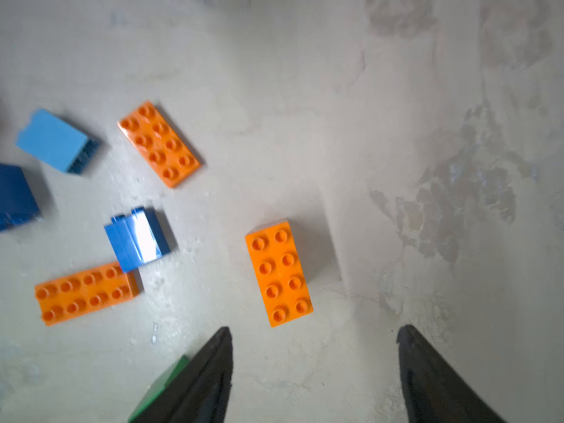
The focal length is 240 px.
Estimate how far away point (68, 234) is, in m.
0.200
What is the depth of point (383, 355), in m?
0.247
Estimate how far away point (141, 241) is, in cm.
19.5
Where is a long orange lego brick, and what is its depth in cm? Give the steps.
Position in the image: (144, 126)
Endpoints: (143, 157), (174, 132)
Size in the image = √((174 - 143)² + (157 - 132)²) = 40 px
True size ≈ 3.2 cm
Distance from the camera = focal length × true size / size in the image = 240 × 3.2 / 40 = 19.2 cm
